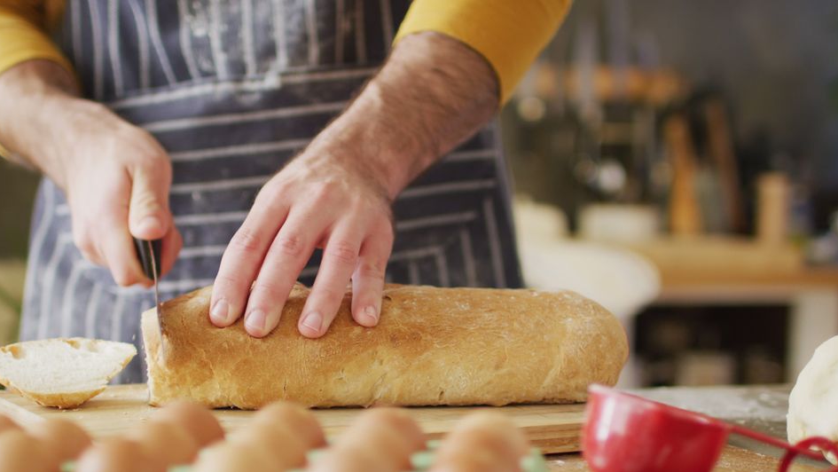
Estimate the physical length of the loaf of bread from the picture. 34.2 centimetres.
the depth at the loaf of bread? About 101.4 centimetres from the camera.
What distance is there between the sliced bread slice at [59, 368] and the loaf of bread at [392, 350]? That's roughly 23.6 centimetres.
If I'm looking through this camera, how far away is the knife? Around 102.9 centimetres.
